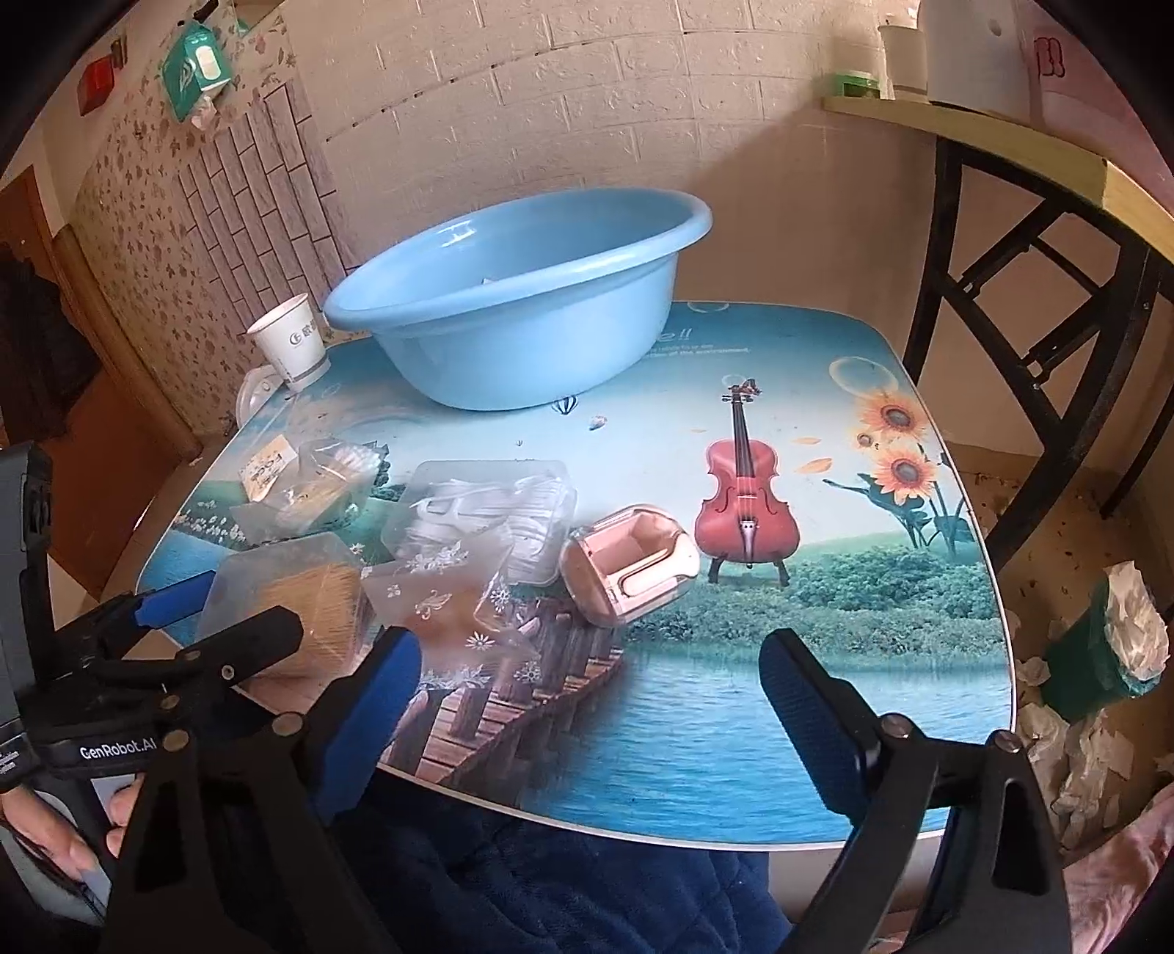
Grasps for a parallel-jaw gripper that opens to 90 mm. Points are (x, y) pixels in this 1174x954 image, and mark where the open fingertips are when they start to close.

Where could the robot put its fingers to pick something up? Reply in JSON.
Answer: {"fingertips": [[565, 633], [705, 551]]}

